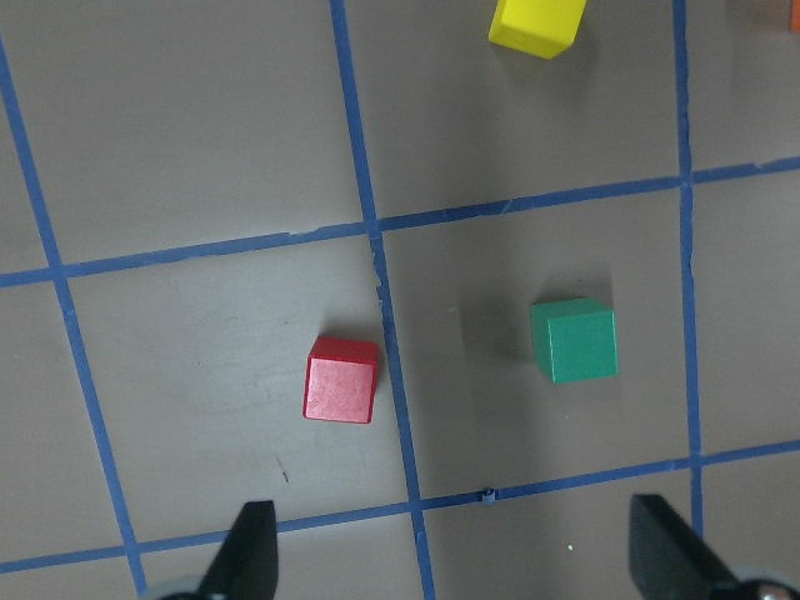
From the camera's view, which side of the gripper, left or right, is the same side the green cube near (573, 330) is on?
Right.
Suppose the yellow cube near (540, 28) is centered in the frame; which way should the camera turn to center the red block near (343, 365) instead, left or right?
Left.
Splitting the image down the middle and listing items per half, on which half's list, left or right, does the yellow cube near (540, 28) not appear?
Left.
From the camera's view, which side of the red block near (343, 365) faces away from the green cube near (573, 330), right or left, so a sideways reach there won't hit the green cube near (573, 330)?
Left.
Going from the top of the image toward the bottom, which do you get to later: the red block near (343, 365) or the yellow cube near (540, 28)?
The red block.
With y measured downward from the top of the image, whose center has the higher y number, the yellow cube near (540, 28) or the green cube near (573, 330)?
The green cube.
